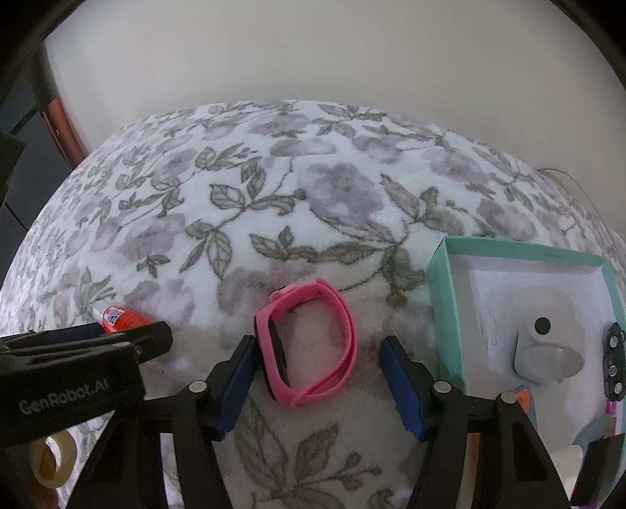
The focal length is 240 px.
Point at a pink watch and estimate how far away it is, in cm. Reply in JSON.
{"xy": [288, 297], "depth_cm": 12.4}
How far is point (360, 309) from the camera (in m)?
0.13
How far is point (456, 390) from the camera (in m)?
0.07
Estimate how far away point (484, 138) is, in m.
0.24
